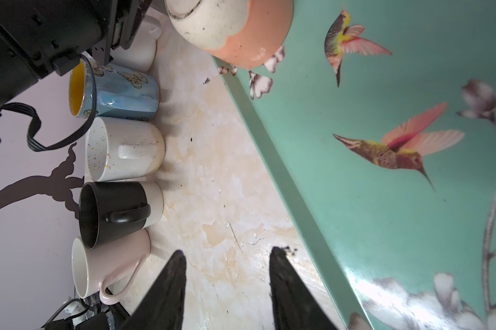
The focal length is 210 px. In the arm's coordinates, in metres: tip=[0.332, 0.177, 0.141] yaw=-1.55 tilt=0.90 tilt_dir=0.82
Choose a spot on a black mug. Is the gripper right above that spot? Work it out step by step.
Black mug: pixel (119, 207)
Going straight down, the gripper lands at: (318, 212)
Error right in the picture ≈ -0.242 m
Error up in the picture ≈ -0.014 m (measured parallel to the ground, though from here the point appears above the landing spot)
Picture right, in the arm's axes = (cos(yaw), sin(yaw)) = (cos(-1.55), sin(-1.55)) = (0.021, -1.000)
Picture up, in the arm's axes = (-sin(yaw), cos(yaw)) = (1.000, 0.021)
Move = error right × picture right + error up × picture up = -0.242 × (0.021, -1.000) + (-0.014) × (1.000, 0.021) = (-0.019, 0.242) m
Goal = tip + move = (0.332, 0.177) + (-0.019, 0.242) = (0.313, 0.419) m
Distance to move = √((-0.019)² + 0.242²) = 0.243 m
Lined up (within 0.02 m)? 0.243 ≥ 0.02, so no
